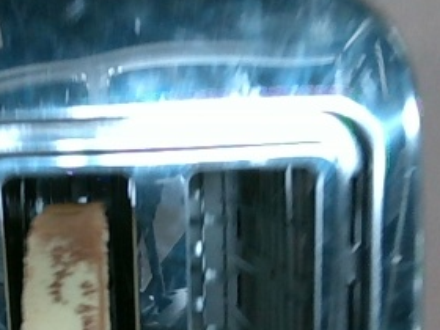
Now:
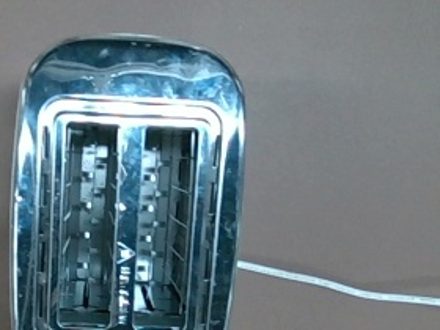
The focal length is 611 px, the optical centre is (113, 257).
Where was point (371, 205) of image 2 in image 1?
out of view
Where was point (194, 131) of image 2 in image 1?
[303, 171]
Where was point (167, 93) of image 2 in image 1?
[236, 86]
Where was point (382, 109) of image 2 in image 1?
out of view
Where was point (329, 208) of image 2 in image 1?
out of view
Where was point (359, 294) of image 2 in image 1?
out of view
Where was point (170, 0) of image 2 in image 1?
out of view
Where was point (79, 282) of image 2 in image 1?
out of view
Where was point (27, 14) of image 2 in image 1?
out of view
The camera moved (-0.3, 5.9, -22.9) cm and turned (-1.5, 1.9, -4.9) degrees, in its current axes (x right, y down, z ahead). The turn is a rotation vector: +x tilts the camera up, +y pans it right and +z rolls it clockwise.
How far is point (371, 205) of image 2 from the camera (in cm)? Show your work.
In image 1: out of view, so can't triangulate
Depth by eye: about 59.2 cm
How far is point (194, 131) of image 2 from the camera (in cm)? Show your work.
In image 1: (303, 171)
Lens distortion: small
With the camera's turn undone = (303, 171) rotated by (1.5, -1.9, 4.9) degrees = (289, 171)
Disparity in x = 289 - 194 = 95 px
Pixels from centre = 289 - 113 = 176 px
Depth = (focal length * move right - pixels from centre * move ahead) / disparity = (611 * (-0.3) - 176 * (-22.9)) / 95 = (-183.3 - (-4030.4)) / 95 = 3847.1 / 95 = 40.5 cm
